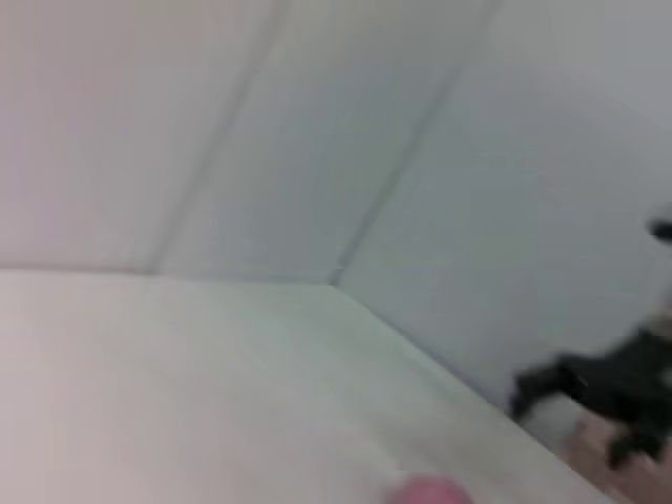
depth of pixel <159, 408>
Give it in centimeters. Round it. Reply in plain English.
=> 48 cm.
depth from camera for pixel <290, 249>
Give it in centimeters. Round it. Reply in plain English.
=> Around 93 cm.
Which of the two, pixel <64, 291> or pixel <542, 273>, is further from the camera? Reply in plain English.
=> I think pixel <542, 273>.
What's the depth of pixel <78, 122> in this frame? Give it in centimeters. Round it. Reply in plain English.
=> 53 cm from the camera.
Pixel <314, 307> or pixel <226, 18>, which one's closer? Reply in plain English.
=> Pixel <226, 18> is closer to the camera.
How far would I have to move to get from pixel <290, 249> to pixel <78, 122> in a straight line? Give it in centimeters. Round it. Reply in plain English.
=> It's about 44 cm.
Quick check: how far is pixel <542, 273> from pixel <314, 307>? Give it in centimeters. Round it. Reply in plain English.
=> Best guess: 34 cm.
